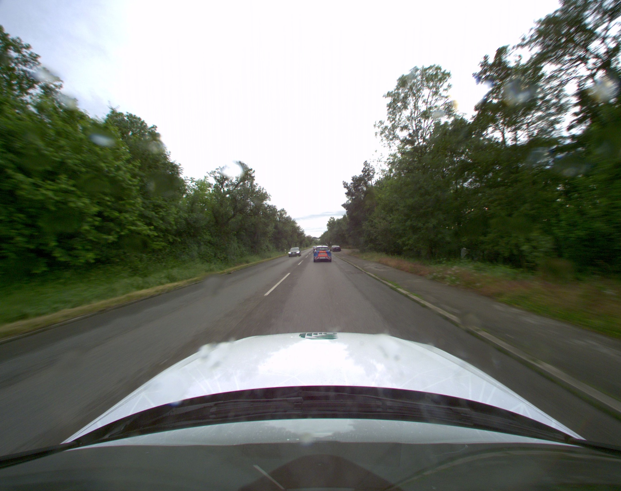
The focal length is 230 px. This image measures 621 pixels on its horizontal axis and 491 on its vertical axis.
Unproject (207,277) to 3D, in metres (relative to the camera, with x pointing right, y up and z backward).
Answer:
(-5.88, -1.82, -12.67)

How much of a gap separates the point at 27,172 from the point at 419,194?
723 inches

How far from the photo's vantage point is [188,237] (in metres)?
19.7

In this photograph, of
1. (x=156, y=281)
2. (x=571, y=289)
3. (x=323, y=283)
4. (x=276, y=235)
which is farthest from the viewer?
(x=276, y=235)

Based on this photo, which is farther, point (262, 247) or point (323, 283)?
point (262, 247)

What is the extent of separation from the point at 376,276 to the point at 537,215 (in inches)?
290

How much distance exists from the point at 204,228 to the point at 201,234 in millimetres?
2914

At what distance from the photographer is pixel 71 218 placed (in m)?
9.05

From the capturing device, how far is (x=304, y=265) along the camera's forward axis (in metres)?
18.3

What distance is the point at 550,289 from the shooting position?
15.9ft

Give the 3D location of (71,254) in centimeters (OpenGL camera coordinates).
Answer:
(-1019, -42, -975)

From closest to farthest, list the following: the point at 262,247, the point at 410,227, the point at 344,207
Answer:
1. the point at 410,227
2. the point at 344,207
3. the point at 262,247

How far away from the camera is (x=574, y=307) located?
4335 mm

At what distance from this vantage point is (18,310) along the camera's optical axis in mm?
5967

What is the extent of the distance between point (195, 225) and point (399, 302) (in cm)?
1797

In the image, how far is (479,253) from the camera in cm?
1880

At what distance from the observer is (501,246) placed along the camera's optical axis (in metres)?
10.5

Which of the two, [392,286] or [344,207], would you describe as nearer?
[392,286]

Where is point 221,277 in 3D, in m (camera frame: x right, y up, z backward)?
(-5.13, -1.84, -12.83)

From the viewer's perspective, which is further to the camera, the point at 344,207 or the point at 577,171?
the point at 344,207

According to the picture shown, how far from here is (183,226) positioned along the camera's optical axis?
18647 mm

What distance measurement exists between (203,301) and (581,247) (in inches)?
452

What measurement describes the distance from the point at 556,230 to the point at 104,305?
14439mm
